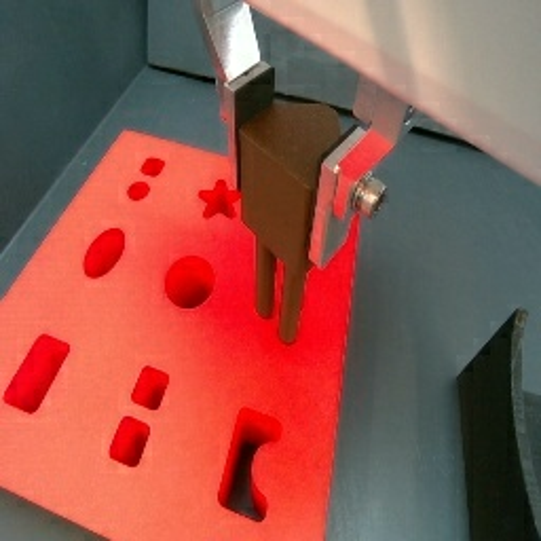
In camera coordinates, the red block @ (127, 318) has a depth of 21.9 cm.
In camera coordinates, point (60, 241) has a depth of 24.8 cm.
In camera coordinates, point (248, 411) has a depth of 19.7 cm.
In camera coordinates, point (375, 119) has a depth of 9.5 cm.
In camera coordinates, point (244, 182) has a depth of 14.2 cm.
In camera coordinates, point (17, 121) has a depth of 31.0 cm.
